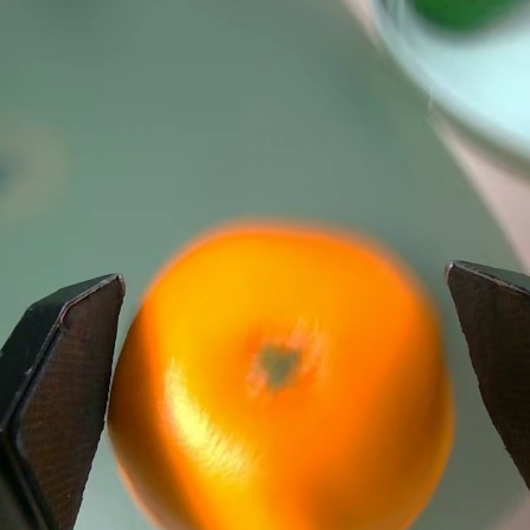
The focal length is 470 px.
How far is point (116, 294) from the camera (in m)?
0.096
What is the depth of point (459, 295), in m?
0.096
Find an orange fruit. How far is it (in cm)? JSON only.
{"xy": [281, 409], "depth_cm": 8.2}
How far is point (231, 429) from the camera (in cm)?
8.1
